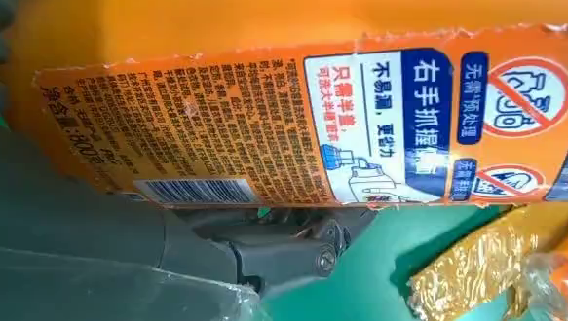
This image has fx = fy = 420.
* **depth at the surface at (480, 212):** 34.7 cm
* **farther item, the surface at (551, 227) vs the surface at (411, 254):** the surface at (551, 227)
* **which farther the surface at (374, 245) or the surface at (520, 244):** the surface at (520, 244)
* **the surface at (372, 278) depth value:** 34.2 cm
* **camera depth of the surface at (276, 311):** 31.7 cm
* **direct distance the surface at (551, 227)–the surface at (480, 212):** 11.4 cm
